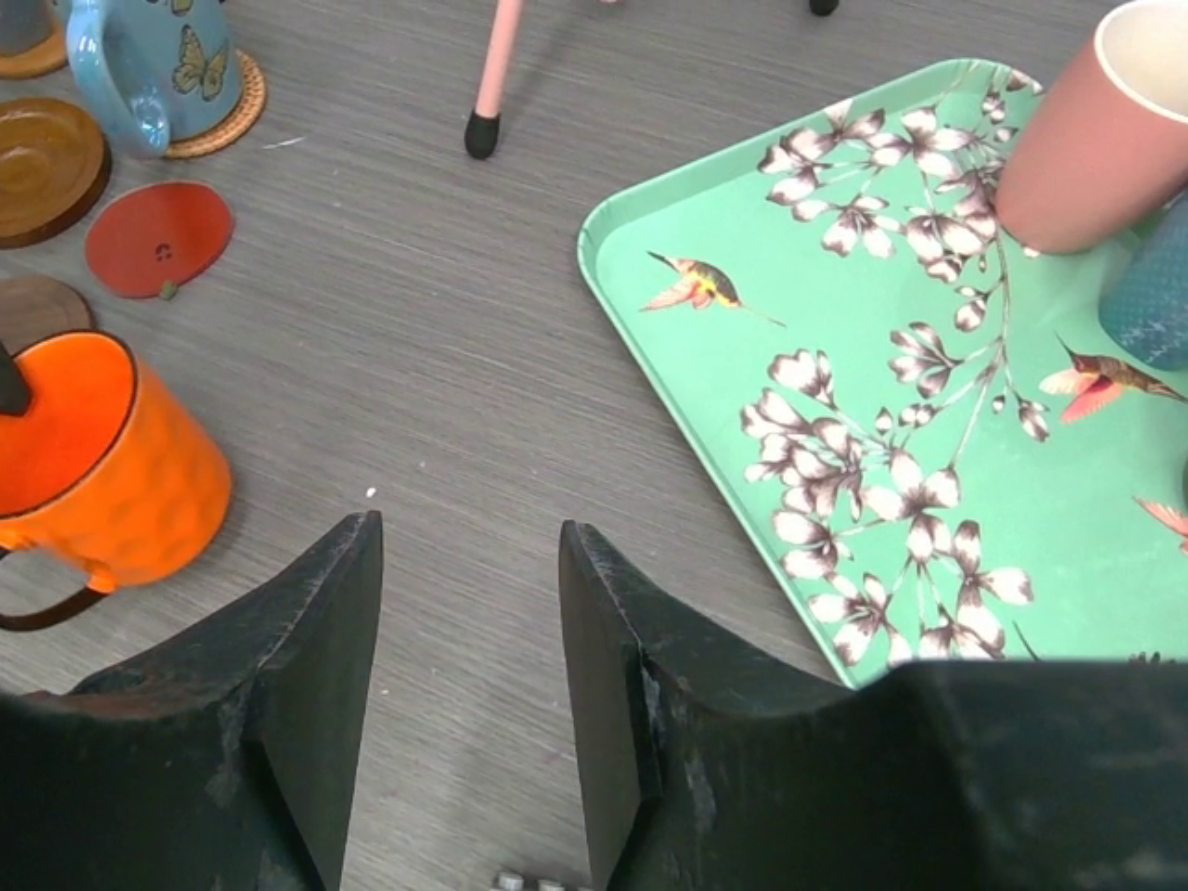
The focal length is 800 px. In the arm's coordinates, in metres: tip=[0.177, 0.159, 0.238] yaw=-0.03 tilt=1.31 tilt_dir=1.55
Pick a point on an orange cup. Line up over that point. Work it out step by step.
Orange cup: pixel (95, 481)
Where the gripper would land: (498, 701)
Error right in the picture ≈ -0.147 m
Error up in the picture ≈ 0.066 m
Picture right, in the arm's axes = (cos(yaw), sin(yaw)) = (cos(-0.03), sin(-0.03)) = (1.000, -0.030)
Picture up, in the arm's axes = (-sin(yaw), cos(yaw)) = (0.030, 1.000)
Move = error right × picture right + error up × picture up = -0.147 × (1.000, -0.030) + 0.066 × (0.030, 1.000) = (-0.145, 0.070) m
Target = tip + move = (0.177, 0.159) + (-0.145, 0.070) = (0.032, 0.229) m
Distance to move = √((-0.145)² + 0.070²) = 0.161 m
Lined up before the move (within 0.02 m)? 0.161 ≥ 0.02, so no
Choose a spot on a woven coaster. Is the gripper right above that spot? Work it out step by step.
Woven coaster: pixel (231, 129)
Where the gripper would land: (498, 701)
Error right in the picture ≈ -0.162 m
Error up in the picture ≈ 0.337 m
Picture right, in the arm's axes = (cos(yaw), sin(yaw)) = (cos(-0.03), sin(-0.03)) = (1.000, -0.030)
Picture up, in the arm's axes = (-sin(yaw), cos(yaw)) = (0.030, 1.000)
Move = error right × picture right + error up × picture up = -0.162 × (1.000, -0.030) + 0.337 × (0.030, 1.000) = (-0.152, 0.342) m
Target = tip + move = (0.177, 0.159) + (-0.152, 0.342) = (0.025, 0.501) m
Distance to move = √((-0.152)² + 0.342²) = 0.374 m
Lined up (within 0.02 m)? 0.374 ≥ 0.02, so no
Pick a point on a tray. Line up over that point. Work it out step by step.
Tray: pixel (871, 348)
Where the gripper would land: (498, 701)
Error right in the picture ≈ 0.198 m
Error up in the picture ≈ 0.178 m
Picture right, in the arm's axes = (cos(yaw), sin(yaw)) = (cos(-0.03), sin(-0.03)) = (1.000, -0.030)
Picture up, in the arm's axes = (-sin(yaw), cos(yaw)) = (0.030, 1.000)
Move = error right × picture right + error up × picture up = 0.198 × (1.000, -0.030) + 0.178 × (0.030, 1.000) = (0.203, 0.172) m
Target = tip + move = (0.177, 0.159) + (0.203, 0.172) = (0.380, 0.331) m
Distance to move = √(0.203² + 0.172²) = 0.266 m
Lined up before the move (within 0.02 m)? 0.266 ≥ 0.02, so no
